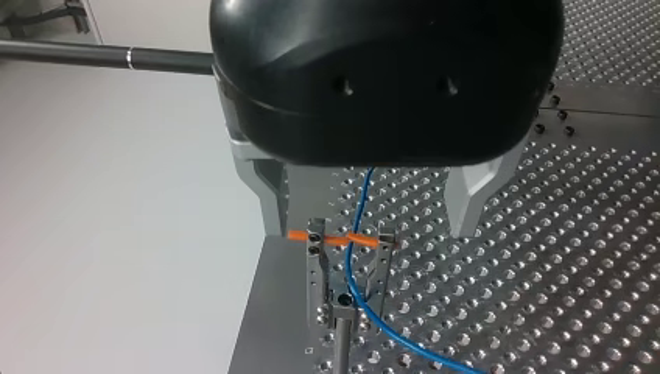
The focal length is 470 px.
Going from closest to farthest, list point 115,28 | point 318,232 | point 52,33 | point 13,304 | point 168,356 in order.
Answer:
point 318,232
point 168,356
point 13,304
point 115,28
point 52,33

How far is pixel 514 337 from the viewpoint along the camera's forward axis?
32.6 cm

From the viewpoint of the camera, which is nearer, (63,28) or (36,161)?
(36,161)

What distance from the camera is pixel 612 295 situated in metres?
0.352

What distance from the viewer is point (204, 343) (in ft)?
2.831

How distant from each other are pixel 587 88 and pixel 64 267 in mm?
1034

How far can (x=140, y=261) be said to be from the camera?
104.0 cm

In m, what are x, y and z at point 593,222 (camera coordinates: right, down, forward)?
(0.221, 0.017, 0.406)

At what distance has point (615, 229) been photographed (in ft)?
1.330

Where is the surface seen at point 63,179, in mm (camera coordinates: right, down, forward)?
(-745, -59, 1299)

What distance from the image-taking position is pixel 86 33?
2033mm

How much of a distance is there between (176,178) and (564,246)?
1.106m

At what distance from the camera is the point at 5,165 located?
1.339m

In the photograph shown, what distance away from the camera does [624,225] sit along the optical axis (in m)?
0.404

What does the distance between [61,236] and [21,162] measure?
15.78 inches

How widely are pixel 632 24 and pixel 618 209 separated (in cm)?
42.7

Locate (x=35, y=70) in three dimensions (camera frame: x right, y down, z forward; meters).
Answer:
(-1.089, -0.474, 1.718)

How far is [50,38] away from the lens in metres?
2.017

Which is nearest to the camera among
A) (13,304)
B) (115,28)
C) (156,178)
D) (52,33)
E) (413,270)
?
(413,270)

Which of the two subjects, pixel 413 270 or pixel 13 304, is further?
pixel 13 304

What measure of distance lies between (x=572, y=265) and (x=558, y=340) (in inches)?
2.85

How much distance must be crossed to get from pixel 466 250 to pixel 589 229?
111mm

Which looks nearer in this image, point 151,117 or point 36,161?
point 36,161
